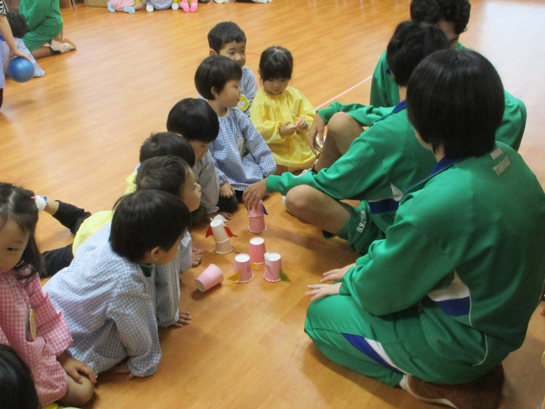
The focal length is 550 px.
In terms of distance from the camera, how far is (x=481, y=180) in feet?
4.20

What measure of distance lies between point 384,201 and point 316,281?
1.31ft

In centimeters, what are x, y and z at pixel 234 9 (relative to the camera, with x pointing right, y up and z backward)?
(-48, 243, -692)

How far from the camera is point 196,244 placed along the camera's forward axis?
2.37 metres

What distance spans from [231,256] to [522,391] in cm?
117

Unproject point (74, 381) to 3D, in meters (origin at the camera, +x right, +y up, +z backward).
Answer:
(-0.57, -0.51, -1.58)

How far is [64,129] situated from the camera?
11.8 feet

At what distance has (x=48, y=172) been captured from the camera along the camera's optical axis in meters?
3.02

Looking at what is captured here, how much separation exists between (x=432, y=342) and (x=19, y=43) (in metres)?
4.34

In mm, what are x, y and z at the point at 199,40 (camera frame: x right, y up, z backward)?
(-732, 1646, -5529)

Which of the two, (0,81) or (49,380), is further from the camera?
(0,81)

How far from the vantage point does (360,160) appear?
6.12ft

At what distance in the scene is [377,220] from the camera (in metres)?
2.06

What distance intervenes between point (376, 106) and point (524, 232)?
1406 millimetres

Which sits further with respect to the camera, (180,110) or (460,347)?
(180,110)

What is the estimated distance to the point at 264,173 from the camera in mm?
2790

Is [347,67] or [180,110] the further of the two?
[347,67]

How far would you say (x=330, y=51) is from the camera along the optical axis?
4.91 meters

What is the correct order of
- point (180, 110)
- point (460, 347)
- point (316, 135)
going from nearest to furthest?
point (460, 347), point (180, 110), point (316, 135)

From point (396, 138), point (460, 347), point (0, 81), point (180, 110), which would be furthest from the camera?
point (0, 81)

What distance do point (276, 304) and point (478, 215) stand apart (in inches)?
36.7

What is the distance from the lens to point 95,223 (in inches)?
80.3

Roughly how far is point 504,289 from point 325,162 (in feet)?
4.07
